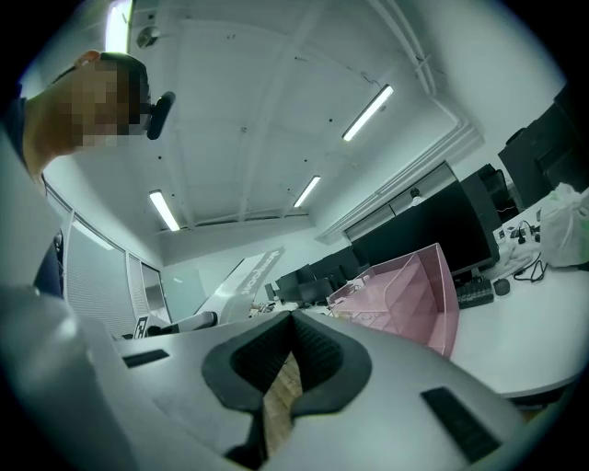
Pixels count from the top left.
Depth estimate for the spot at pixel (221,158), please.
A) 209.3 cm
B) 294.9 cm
A

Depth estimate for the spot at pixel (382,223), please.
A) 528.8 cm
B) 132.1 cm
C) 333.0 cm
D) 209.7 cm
C

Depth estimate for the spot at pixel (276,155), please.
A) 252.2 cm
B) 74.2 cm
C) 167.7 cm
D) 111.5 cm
A

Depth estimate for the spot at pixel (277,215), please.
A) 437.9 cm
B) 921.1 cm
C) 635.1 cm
A

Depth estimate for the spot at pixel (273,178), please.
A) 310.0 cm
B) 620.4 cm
A

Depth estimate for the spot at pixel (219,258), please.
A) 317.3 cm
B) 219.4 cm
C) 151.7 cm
A

